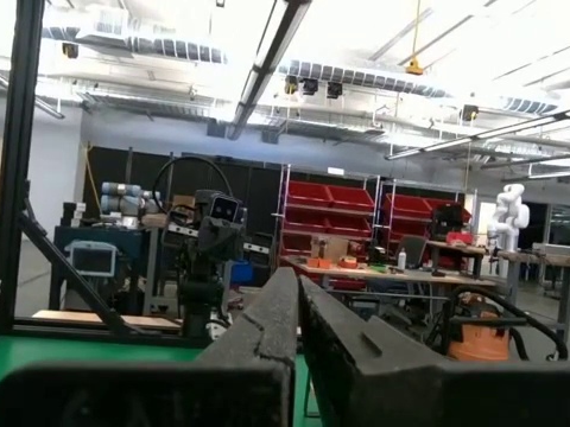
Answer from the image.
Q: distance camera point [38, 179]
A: About 433 cm.
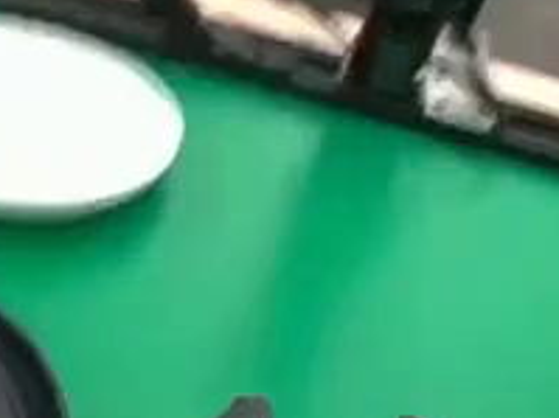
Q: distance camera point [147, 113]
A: About 54 cm.
